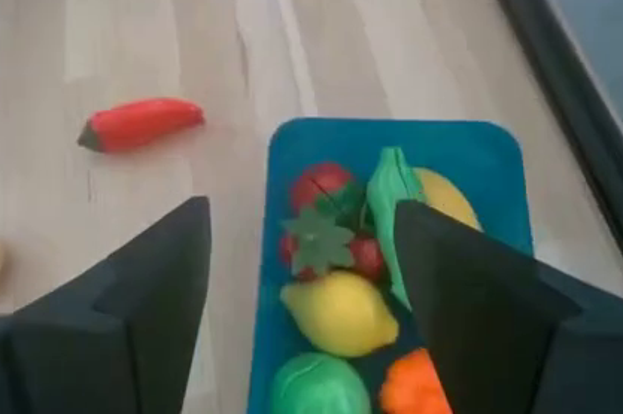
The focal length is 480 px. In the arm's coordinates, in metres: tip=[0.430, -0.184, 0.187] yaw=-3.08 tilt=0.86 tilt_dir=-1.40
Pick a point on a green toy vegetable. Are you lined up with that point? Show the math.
Green toy vegetable: at (319, 392)
Going straight down, the gripper lands at: (308, 328)
Offset right in the picture ≈ 0.004 m
Offset up in the picture ≈ -0.030 m
Picture right, in the arm's axes = (cos(yaw), sin(yaw)) = (cos(-3.08), sin(-3.08)) = (-0.998, -0.062)
Picture up, in the arm's axes = (-sin(yaw), cos(yaw)) = (0.062, -0.998)
Move = offset right × picture right + offset up × picture up = 0.004 × (-0.998, -0.062) + (-0.030) × (0.062, -0.998) = (-0.006, 0.030) m
New position = tip + move = (0.430, -0.184) + (-0.006, 0.030) = (0.424, -0.154) m
Length of the move = √((-0.006)² + 0.030²) = 0.031 m
Lined up (within 0.02 m)? 0.031 ≥ 0.02, so no
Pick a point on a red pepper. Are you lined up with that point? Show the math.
Red pepper: at (121, 128)
Going straight down, the gripper lands at: (308, 328)
Offset right in the picture ≈ -0.120 m
Offset up in the picture ≈ 0.131 m
Picture right, in the arm's axes = (cos(yaw), sin(yaw)) = (cos(-3.08), sin(-3.08)) = (-0.998, -0.062)
Picture up, in the arm's axes = (-sin(yaw), cos(yaw)) = (0.062, -0.998)
Move = offset right × picture right + offset up × picture up = -0.120 × (-0.998, -0.062) + 0.131 × (0.062, -0.998) = (0.128, -0.123) m
New position = tip + move = (0.430, -0.184) + (0.128, -0.123) = (0.558, -0.307) m
Length of the move = √(0.128² + (-0.123)²) = 0.178 m
Lined up (within 0.02 m)? 0.178 ≥ 0.02, so no
